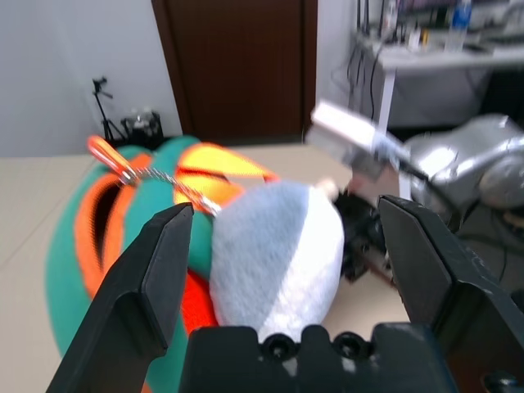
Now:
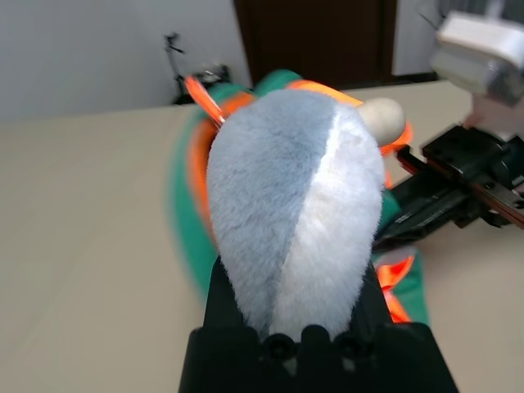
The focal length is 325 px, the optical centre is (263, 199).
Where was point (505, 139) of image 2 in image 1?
[376, 207]
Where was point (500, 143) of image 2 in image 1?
[372, 210]
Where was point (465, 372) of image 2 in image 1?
out of view
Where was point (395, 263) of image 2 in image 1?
hidden
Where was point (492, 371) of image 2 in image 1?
out of view
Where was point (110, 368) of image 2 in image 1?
out of view
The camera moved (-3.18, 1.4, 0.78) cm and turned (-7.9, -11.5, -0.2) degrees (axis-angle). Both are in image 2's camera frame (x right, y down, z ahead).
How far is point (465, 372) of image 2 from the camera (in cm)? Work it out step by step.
In image 1: out of view, so can't triangulate
Estimated depth: about 28.8 cm
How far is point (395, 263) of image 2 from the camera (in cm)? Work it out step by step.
In image 1: hidden, so can't triangulate
Estimated depth: about 24.8 cm
